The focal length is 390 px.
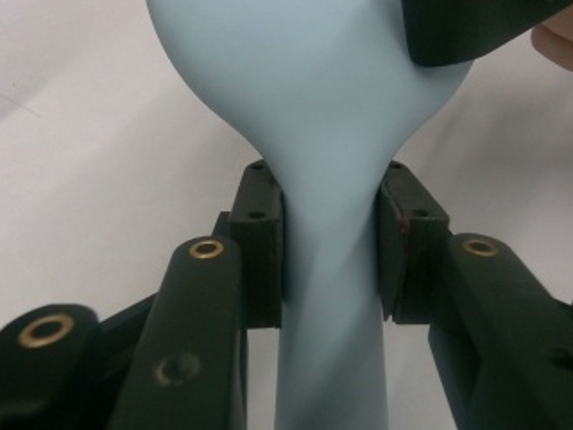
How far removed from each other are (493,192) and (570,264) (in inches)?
1.85

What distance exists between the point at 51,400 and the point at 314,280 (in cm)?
5.7

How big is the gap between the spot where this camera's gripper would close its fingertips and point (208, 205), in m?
0.093

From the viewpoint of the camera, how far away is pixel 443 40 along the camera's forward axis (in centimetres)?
6.2

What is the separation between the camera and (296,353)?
92 mm

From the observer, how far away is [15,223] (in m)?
0.185

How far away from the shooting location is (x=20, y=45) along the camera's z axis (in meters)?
0.241

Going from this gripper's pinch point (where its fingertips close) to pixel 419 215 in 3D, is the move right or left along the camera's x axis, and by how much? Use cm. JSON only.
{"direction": "right", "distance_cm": 1.9}

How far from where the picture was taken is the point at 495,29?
74 millimetres

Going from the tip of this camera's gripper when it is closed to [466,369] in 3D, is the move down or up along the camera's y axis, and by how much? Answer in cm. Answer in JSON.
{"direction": "down", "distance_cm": 3.2}

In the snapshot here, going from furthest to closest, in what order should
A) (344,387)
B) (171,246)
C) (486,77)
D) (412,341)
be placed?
(486,77) → (171,246) → (412,341) → (344,387)

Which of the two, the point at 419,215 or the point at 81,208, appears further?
the point at 81,208

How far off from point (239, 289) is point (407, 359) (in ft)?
0.372

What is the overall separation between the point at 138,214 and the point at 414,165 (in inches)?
5.45

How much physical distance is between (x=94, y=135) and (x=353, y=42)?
179 millimetres

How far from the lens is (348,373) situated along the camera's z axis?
0.289 ft

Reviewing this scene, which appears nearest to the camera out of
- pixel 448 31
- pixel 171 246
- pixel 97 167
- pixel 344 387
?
pixel 448 31

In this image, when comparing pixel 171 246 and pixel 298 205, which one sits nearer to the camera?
pixel 298 205

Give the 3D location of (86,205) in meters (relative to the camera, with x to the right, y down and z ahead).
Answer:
(-0.095, -0.005, 0.189)

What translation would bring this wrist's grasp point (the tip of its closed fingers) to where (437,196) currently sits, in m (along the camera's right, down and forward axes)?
(0.066, -0.005, 0.082)

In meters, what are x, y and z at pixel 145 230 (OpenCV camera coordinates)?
(-0.065, 0.007, 0.182)

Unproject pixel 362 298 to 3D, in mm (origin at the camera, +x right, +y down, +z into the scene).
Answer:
(18, 20, 91)

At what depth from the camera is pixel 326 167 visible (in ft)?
0.274

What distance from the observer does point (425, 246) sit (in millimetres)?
79

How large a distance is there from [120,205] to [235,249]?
0.132 meters

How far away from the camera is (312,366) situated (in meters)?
0.089

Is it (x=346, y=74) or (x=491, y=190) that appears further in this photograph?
(x=491, y=190)
